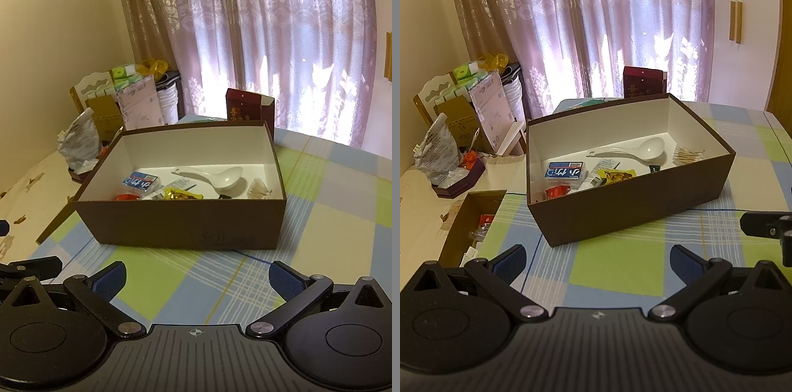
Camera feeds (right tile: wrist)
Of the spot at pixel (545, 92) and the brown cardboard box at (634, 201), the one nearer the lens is the brown cardboard box at (634, 201).
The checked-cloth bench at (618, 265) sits 35.1cm from the camera.
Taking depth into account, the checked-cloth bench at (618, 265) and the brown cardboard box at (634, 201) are 10.6cm apart.
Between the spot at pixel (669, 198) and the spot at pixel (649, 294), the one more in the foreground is the spot at pixel (649, 294).
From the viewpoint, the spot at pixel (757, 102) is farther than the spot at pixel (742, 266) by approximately 36.8cm.
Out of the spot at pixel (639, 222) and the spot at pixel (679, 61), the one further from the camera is the spot at pixel (679, 61).
